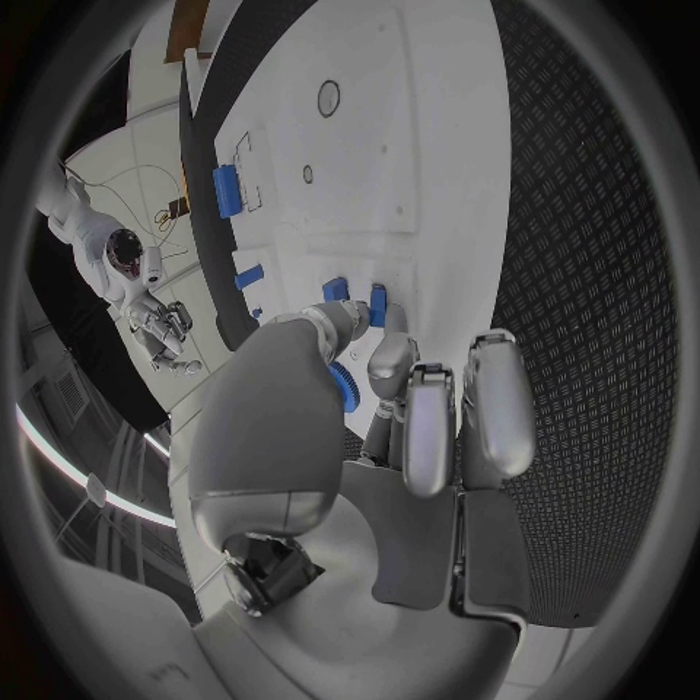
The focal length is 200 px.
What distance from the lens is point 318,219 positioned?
0.143 m

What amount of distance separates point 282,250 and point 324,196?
0.098 metres

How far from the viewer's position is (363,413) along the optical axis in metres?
0.239

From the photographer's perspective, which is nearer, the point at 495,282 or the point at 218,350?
the point at 495,282

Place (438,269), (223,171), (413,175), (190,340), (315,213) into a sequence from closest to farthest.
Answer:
(413,175) → (438,269) → (315,213) → (223,171) → (190,340)

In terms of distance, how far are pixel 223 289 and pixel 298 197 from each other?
0.561 m

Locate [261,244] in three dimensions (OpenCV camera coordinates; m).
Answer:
(-0.121, -0.115, 0.234)

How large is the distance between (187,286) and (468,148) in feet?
6.134

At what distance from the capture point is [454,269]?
3.98 inches

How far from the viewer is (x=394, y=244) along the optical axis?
0.391 feet

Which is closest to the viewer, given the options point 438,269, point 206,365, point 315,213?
point 438,269

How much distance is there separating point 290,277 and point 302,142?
12.2 centimetres

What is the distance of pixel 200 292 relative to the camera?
4.571 feet

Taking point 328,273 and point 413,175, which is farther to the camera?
point 328,273

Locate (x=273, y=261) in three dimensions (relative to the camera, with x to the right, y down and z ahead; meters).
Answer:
(-0.097, -0.088, 0.221)

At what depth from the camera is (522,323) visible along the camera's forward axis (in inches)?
3.61

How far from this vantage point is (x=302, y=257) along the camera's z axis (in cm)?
17.9

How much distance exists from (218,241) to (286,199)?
40.0cm

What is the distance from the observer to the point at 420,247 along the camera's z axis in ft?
0.356

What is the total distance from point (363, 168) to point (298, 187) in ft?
0.233

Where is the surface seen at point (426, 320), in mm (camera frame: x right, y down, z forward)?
(49, -17, 128)

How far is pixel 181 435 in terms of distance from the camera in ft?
5.877

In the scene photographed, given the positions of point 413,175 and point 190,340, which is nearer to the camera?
point 413,175
